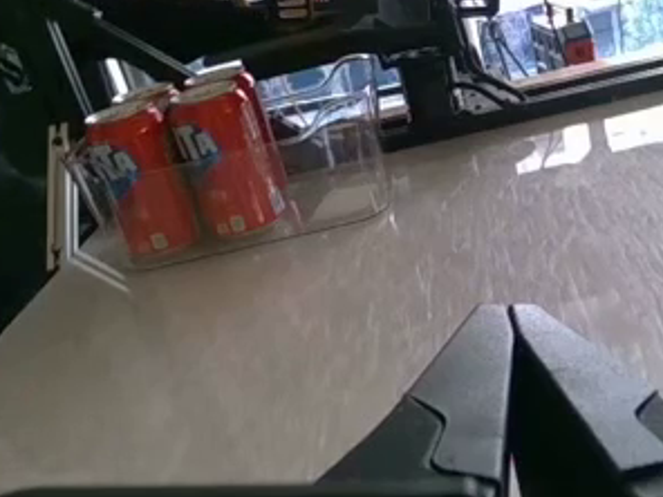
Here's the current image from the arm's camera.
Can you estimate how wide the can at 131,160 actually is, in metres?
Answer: 0.063 m
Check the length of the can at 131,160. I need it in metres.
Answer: 0.126 m
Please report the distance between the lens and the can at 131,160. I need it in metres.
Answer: 0.586 m
